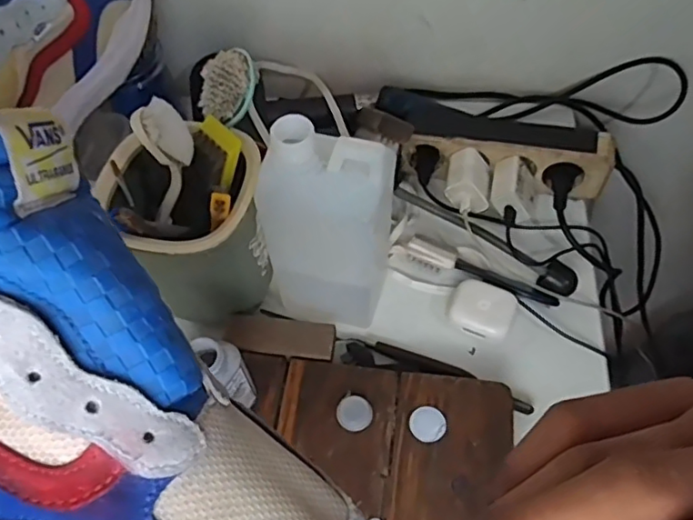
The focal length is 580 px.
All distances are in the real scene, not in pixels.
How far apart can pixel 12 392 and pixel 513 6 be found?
591 mm

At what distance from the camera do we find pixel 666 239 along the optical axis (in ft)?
3.666

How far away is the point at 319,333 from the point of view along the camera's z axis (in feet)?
1.629

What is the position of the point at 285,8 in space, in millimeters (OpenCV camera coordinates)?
(-63, -255, 603)

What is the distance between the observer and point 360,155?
378mm

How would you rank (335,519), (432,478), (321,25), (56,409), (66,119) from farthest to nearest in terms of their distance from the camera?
1. (321,25)
2. (66,119)
3. (432,478)
4. (335,519)
5. (56,409)

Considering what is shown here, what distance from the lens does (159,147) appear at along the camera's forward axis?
0.391 metres

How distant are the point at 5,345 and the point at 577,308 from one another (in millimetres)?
485

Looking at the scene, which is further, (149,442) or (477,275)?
(477,275)

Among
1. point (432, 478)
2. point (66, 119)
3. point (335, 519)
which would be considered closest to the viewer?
point (335, 519)

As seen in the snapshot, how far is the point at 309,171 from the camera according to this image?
397mm

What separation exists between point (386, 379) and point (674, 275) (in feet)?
2.859

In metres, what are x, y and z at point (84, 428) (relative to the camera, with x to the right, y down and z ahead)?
(-0.074, 0.048, 0.159)

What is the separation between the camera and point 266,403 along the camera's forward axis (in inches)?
17.94

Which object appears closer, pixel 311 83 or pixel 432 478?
pixel 432 478

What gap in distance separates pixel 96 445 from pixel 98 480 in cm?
1.0

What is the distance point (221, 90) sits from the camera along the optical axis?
440 millimetres

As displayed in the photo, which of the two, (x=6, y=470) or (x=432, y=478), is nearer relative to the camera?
(x=6, y=470)

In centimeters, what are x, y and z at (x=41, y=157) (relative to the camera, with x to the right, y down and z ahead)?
(-8.7, -2.9, 16.2)

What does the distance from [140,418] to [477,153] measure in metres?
0.471

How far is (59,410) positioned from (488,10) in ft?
1.865

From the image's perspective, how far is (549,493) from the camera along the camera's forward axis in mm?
149

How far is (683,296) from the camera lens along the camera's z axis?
112.3 cm
